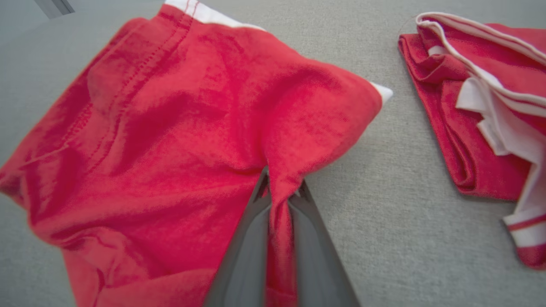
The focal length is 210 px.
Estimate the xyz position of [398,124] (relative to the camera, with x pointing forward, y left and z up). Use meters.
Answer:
(0.151, -0.091, 0.021)

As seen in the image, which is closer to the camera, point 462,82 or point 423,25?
point 462,82

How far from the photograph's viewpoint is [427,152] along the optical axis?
137mm

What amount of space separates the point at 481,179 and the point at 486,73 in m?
0.074

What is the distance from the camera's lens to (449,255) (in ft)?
0.356

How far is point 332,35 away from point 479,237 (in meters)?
0.211

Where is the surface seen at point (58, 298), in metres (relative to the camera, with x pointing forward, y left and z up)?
(0.131, 0.143, -0.096)

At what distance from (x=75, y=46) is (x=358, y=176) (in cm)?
40.2

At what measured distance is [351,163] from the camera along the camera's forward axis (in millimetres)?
139

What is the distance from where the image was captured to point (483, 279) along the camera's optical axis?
102mm

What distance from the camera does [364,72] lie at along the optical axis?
183 mm

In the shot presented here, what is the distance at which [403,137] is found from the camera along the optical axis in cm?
14.5

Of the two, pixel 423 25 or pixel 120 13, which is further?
pixel 120 13

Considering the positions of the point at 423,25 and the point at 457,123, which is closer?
the point at 457,123

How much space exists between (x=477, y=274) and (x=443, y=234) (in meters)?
0.024

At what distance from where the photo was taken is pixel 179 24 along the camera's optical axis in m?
0.139

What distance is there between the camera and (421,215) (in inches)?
4.69
